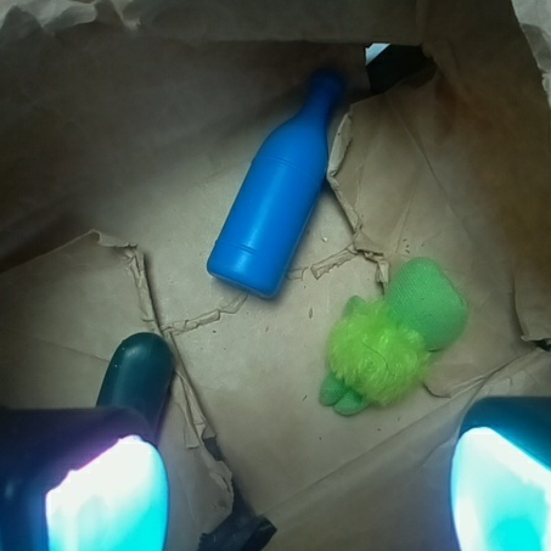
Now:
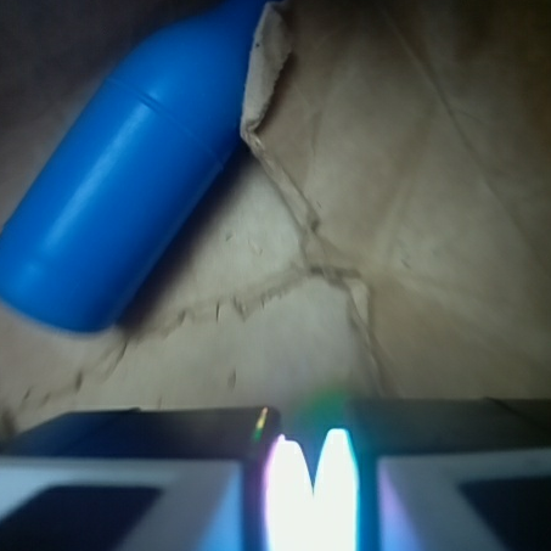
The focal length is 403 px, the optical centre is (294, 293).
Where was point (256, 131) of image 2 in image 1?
[333, 176]
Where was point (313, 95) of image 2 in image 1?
[360, 157]
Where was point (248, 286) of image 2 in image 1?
[320, 260]
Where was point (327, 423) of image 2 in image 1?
hidden
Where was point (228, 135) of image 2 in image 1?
[320, 177]
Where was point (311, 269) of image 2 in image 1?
[357, 251]
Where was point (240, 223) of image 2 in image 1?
[315, 225]
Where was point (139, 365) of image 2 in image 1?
[256, 305]
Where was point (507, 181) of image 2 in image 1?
[461, 207]
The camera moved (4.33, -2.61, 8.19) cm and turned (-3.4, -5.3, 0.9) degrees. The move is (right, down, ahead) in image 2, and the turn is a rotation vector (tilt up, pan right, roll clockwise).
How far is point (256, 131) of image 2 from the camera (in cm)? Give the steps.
In image 1: (333, 176)
Lens distortion: small
Corrected for the turn = (333, 176) rotated by (3.4, 5.3, -0.9) degrees = (370, 147)
Disparity in x = 370 - 256 = 114 px
Pixels from centre = 370 - 294 = 76 px
Depth = (focal length * move right - pixels from centre * move ahead) / disparity = (403 * 4.33 - 76 * 8.19) / 114 = (1744.99 - 622.44) / 114 = 1122.55 / 114 = 9.8 cm
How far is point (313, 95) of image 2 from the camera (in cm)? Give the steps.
In image 1: (360, 157)
Lens distortion: small
Corrected for the turn = (360, 157) rotated by (3.4, 5.3, -0.9) degrees = (399, 125)
Disparity in x = 399 - 313 = 86 px
Pixels from centre = 399 - 294 = 105 px
Depth = (focal length * move right - pixels from centre * move ahead) / disparity = (403 * 4.33 - 105 * 8.19) / 86 = (1744.99 - 859.95) / 86 = 885.04 / 86 = 10.3 cm
